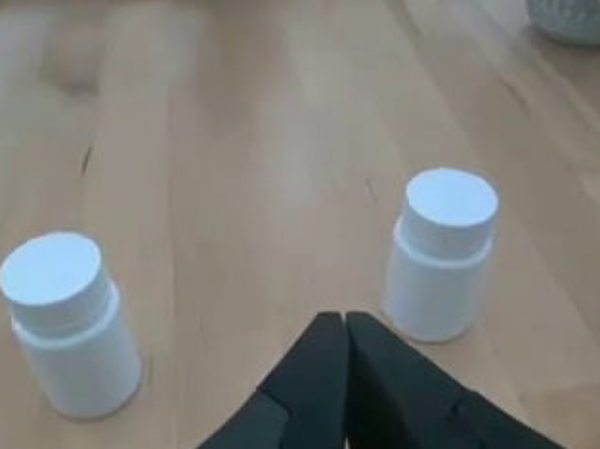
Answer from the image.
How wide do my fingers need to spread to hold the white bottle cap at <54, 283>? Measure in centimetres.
Around 3.3 centimetres across.

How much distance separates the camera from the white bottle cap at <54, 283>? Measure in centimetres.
The white bottle cap at <54, 283> sits about 21.3 centimetres away.

